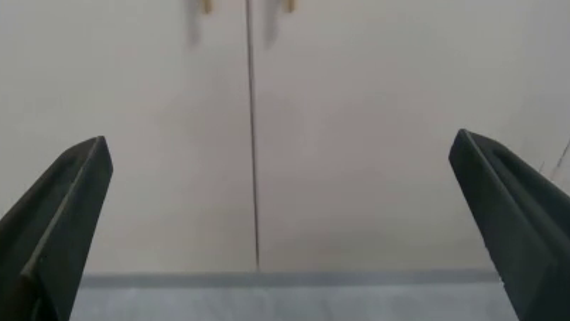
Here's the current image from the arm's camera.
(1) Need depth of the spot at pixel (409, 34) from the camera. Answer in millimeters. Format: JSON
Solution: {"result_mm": 502}
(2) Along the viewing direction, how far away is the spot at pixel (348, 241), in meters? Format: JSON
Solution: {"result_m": 0.726}
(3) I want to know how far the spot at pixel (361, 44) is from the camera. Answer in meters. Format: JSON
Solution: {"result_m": 0.506}
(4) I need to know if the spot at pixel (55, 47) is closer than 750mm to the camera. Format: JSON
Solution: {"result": true}
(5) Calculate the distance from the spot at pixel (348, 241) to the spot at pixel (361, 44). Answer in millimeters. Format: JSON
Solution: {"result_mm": 334}
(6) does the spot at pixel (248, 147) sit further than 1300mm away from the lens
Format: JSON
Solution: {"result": false}
